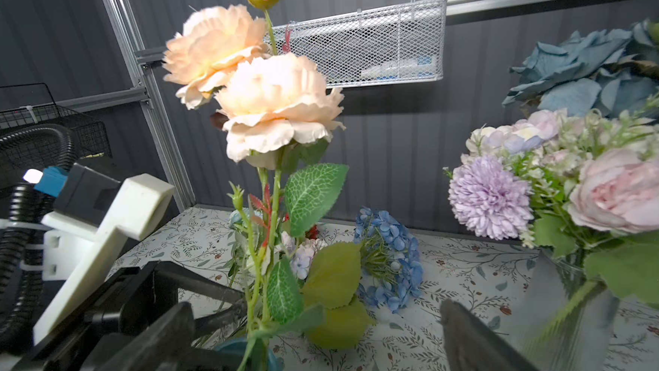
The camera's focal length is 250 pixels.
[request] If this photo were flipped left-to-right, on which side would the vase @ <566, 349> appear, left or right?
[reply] left
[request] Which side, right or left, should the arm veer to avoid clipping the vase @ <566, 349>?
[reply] left
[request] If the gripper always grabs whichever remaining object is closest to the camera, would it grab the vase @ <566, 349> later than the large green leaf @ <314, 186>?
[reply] yes
